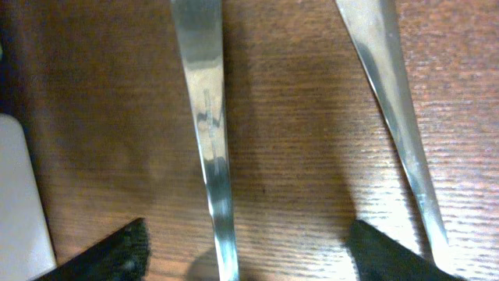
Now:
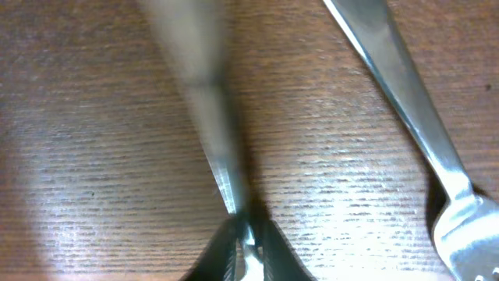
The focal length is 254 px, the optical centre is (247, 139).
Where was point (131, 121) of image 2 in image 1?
[317, 124]
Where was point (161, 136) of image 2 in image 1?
[343, 140]
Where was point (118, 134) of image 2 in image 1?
[301, 136]
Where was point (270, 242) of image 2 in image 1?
on the gripper
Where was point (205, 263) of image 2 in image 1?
on the gripper
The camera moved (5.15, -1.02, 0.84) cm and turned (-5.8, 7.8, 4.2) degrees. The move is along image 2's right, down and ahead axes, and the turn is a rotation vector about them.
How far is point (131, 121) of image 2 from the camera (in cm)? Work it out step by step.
In image 1: (317, 124)
Lens distortion: small
With the camera's turn undone = (317, 124) rotated by (5.8, -7.8, -4.2) degrees = (279, 95)
Parallax in x = 279 − 131 = 148 px
Pixels from centre = 279 − 247 = 32 px
Depth = (focal length × move right − pixels from centre × move ahead) ÷ parallax = (254 × 5.15 − 32 × 0.84) ÷ 148 = (1308.1 − 26.88) ÷ 148 = 1281.22 ÷ 148 = 8.7 cm
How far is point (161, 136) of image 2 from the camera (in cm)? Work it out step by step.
In image 1: (343, 140)
Lens distortion: small
With the camera's turn undone = (343, 140) rotated by (5.8, -7.8, -4.2) degrees = (305, 109)
Parallax in x = 305 − 161 = 144 px
Pixels from centre = 305 − 247 = 58 px
Depth = (focal length × move right − pixels from centre × move ahead) ÷ parallax = (254 × 5.15 − 58 × 0.84) ÷ 144 = (1308.1 − 48.72) ÷ 144 = 1259.38 ÷ 144 = 8.7 cm
